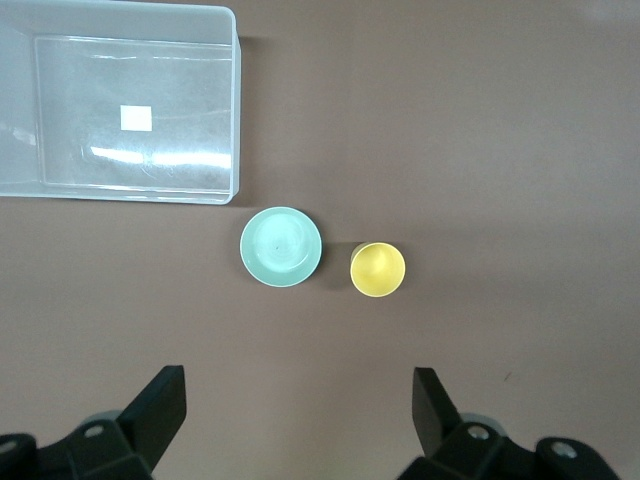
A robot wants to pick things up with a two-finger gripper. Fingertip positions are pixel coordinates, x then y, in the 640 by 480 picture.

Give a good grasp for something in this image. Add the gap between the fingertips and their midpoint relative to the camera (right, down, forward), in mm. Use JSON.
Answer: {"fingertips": [[292, 250], [292, 291]], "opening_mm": 65, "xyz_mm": [-47, 42, 606]}

